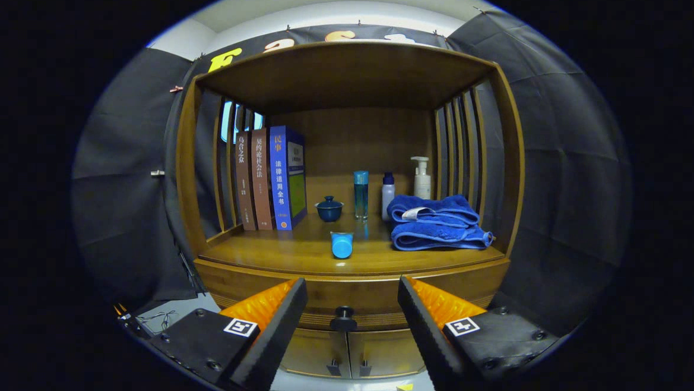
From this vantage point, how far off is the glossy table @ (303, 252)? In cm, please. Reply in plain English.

Relative to the camera, the glossy table @ (303, 252) sits at a depth of 31.0 centimeters.

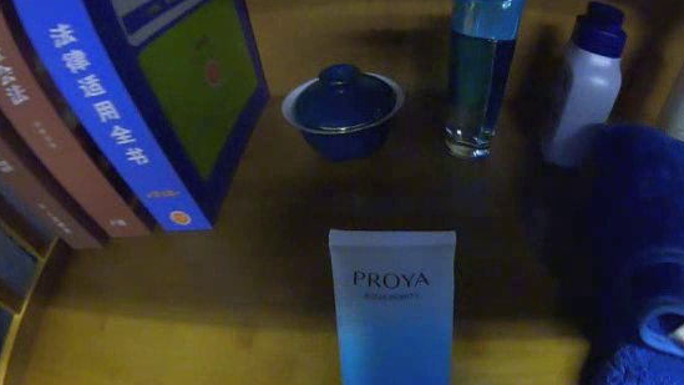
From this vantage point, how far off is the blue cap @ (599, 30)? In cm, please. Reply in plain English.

Relative to the camera, the blue cap @ (599, 30) sits at a depth of 17.9 centimeters.

